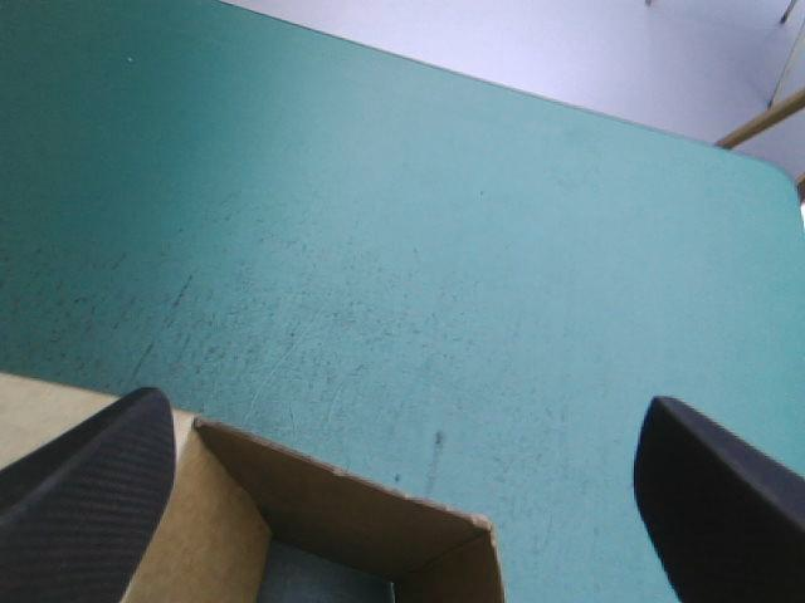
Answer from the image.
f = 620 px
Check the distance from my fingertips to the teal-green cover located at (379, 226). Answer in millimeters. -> 367 mm
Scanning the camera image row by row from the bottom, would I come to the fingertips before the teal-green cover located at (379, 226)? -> yes
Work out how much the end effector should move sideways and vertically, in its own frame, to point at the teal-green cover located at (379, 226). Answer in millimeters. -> left 19 mm, down 64 mm
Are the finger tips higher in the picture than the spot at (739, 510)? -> yes
